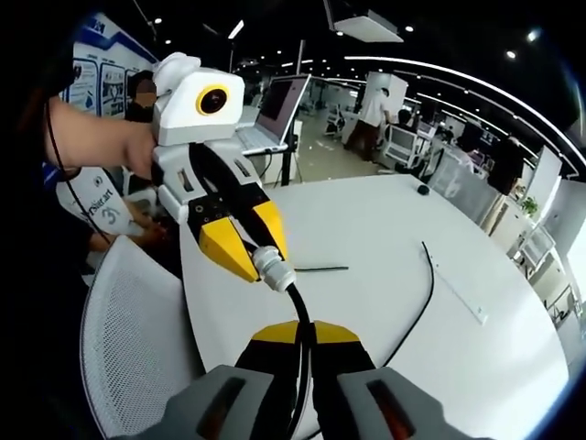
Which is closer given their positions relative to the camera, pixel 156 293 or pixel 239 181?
pixel 239 181

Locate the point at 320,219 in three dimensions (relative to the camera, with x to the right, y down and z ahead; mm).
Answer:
(56, -26, 546)

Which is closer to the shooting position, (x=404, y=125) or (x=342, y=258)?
(x=342, y=258)

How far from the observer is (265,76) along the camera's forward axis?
416.2 cm

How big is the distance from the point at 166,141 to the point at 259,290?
0.303 m

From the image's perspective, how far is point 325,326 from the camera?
0.100 metres

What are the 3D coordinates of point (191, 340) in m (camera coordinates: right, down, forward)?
(-0.193, 0.198, 0.264)

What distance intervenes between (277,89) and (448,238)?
0.839 metres

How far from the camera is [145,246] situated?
575 millimetres

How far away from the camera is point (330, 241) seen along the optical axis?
48.2 cm

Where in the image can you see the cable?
(298, 307)

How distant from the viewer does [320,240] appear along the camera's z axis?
0.480m

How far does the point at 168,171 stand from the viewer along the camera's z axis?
0.120 metres

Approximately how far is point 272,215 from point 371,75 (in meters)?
5.761

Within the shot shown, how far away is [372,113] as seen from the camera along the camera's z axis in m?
2.865

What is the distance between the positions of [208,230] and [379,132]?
3729mm

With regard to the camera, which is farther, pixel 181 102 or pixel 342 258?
pixel 342 258

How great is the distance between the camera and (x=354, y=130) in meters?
3.297

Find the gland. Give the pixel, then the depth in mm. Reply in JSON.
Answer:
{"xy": [274, 268], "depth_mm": 123}
